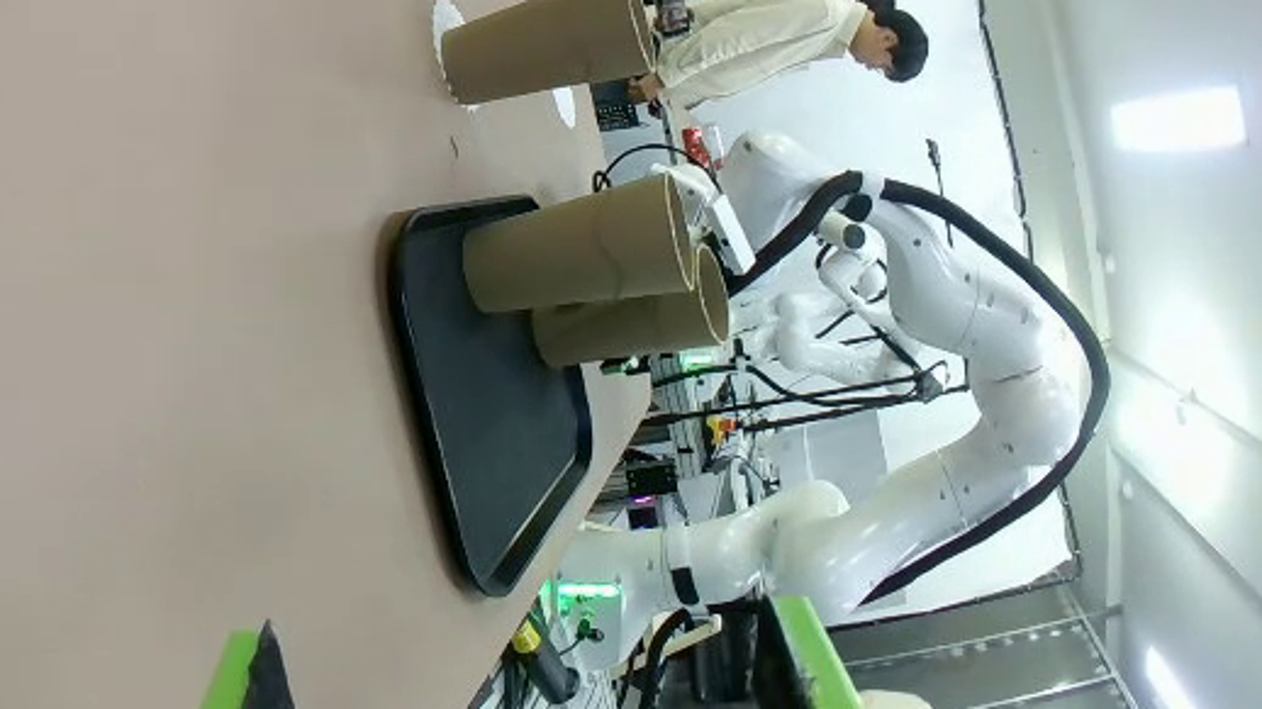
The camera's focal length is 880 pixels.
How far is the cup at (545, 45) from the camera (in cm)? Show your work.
Real size ~ 6.9 cm
Opposite edges: (534, 1), (556, 86)
Size in pixels = sqrt((556 - 534)**2 + (86 - 1)**2) = 88 px
Distance = focal length * real size / size in pixels = 880 * 6.9 / 88 = 69.0 cm
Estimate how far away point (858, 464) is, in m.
2.58
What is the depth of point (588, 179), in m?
1.19
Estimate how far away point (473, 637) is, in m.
0.54
